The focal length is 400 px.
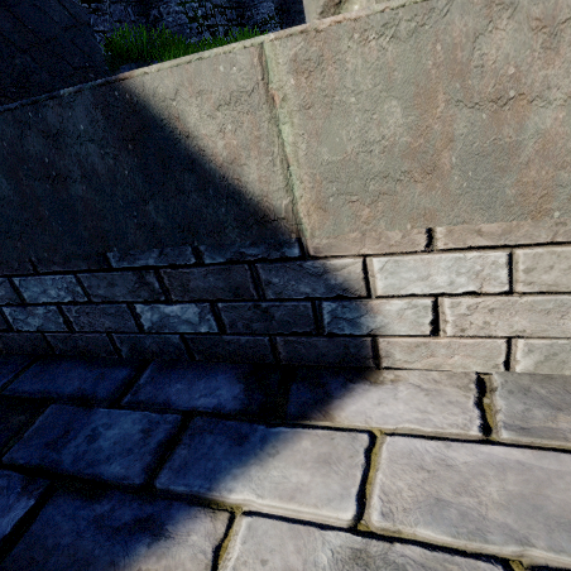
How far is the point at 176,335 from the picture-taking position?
63.3 inches

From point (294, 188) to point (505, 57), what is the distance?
56 cm

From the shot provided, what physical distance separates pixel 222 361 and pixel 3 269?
101 centimetres

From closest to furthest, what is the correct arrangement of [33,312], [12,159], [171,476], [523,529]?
[523,529] → [171,476] → [12,159] → [33,312]

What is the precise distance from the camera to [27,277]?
167 cm

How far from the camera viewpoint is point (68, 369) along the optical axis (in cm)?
178

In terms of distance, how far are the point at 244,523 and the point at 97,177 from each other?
110cm

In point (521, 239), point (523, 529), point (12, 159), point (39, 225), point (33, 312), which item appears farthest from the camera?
point (33, 312)

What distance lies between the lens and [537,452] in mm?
1055

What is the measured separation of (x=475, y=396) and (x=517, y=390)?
0.11m

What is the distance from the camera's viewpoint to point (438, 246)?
43.8 inches

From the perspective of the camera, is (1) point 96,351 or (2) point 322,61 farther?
(1) point 96,351

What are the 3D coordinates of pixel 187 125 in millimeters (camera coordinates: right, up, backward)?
(-274, 448, -1106)

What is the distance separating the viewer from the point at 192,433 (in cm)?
133

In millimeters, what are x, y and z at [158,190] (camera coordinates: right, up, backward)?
(-399, 301, -1248)

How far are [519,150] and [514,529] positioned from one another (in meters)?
0.84

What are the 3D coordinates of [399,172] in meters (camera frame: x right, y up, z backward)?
(0.29, 0.29, -1.02)

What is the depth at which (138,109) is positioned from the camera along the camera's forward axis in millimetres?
1118

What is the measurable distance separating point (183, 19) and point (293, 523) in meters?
18.2

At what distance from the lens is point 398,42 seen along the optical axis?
87 centimetres

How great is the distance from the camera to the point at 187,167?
1176 millimetres

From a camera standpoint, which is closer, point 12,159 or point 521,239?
point 521,239

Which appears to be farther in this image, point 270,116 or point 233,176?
point 233,176
